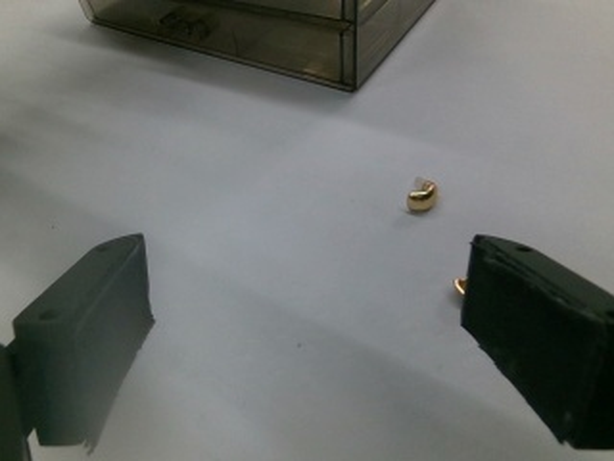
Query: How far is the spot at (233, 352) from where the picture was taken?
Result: It's roughly 14.5 cm from the lens.
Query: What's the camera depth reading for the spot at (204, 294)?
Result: 15.9 cm or so.
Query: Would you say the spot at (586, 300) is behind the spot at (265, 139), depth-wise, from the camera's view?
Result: no
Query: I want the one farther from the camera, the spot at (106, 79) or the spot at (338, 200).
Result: The spot at (106, 79) sits farther back.
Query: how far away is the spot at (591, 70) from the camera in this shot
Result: Maybe 21.8 cm.
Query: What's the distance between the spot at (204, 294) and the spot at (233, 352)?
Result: Best guess: 2.7 cm.
